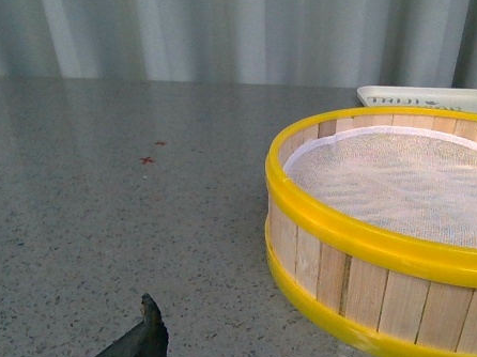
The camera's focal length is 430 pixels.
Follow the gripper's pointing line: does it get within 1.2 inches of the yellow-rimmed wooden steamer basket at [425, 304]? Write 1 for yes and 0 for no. 0
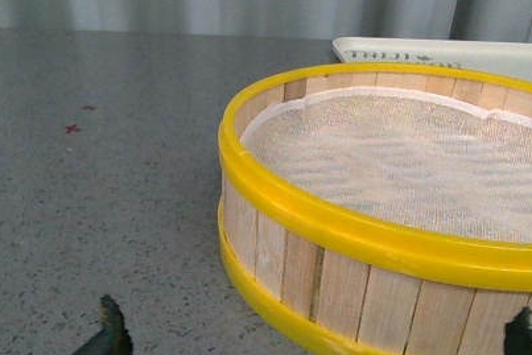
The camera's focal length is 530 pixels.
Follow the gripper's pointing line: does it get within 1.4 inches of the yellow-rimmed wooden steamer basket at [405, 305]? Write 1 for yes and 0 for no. 0
